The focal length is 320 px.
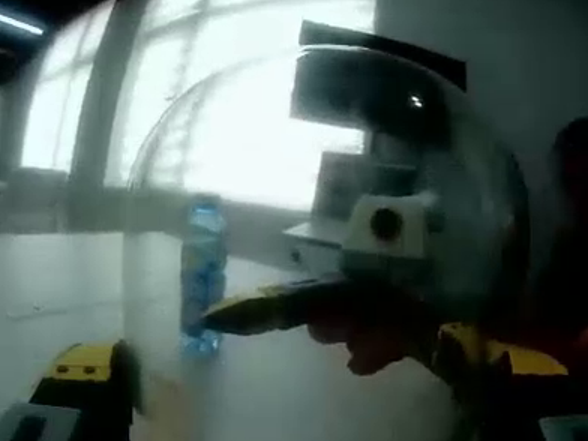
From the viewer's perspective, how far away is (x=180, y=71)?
5.583 ft

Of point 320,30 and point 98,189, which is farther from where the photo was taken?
point 98,189

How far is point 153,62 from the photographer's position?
5.946 ft

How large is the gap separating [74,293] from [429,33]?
5.054 feet

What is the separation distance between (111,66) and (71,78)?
2.528ft

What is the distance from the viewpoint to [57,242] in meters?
0.827

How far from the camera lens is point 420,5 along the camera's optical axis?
3.753ft

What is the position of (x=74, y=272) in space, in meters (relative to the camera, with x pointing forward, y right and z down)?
(0.624, -0.528, 0.124)

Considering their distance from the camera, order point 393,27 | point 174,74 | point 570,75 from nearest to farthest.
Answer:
1. point 570,75
2. point 393,27
3. point 174,74

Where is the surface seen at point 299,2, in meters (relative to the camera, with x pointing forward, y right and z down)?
(1.403, 0.009, -1.154)

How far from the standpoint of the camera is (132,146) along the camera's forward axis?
1.846m

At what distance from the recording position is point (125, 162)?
1871 mm

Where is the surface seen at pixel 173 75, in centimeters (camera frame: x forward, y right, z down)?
(172.6, -75.8, -88.5)

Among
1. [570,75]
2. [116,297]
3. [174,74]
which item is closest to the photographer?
[116,297]

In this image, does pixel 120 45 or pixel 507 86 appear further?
pixel 120 45

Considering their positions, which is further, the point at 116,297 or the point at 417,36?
the point at 417,36

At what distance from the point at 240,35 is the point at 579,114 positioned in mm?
1714

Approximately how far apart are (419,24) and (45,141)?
328.8cm

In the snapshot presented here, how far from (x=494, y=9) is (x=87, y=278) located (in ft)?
5.848

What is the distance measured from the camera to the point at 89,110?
209.1cm

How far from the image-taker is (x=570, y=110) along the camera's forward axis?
2.785 ft

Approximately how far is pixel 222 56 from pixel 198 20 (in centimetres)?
42.6

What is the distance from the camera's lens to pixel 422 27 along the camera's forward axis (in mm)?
1147
